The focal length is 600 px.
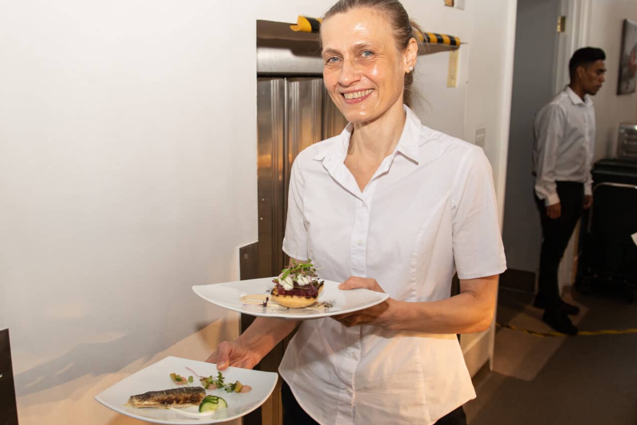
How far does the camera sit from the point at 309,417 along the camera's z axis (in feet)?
4.73

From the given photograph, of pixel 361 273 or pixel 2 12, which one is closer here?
pixel 2 12

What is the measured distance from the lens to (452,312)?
1.29 m

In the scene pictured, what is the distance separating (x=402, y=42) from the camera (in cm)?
137

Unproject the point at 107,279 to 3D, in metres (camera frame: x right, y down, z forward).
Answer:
(-0.49, 0.15, 1.39)

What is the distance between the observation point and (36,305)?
1.24 metres

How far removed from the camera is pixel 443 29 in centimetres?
265

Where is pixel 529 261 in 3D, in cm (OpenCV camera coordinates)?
(167, 38, 482)

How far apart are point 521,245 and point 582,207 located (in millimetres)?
730

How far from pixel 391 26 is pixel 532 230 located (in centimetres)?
377

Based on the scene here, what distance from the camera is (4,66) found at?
1.12 meters

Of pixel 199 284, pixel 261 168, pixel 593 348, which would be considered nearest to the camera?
pixel 199 284

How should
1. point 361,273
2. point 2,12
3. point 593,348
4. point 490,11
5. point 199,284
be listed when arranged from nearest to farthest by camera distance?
point 2,12 → point 361,273 → point 199,284 → point 490,11 → point 593,348

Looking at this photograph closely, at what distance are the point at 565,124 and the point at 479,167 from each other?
311cm

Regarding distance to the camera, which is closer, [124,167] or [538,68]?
[124,167]

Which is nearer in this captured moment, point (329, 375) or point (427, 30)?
point (329, 375)

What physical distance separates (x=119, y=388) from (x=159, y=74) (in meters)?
0.72

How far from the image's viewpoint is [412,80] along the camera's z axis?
159 centimetres

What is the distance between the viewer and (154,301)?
1523 mm

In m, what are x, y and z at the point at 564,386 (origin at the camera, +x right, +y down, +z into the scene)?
(1.36, 0.96, 3.38)

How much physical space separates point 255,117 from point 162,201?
417 mm

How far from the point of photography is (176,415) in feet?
3.73

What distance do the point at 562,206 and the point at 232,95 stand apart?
311 centimetres
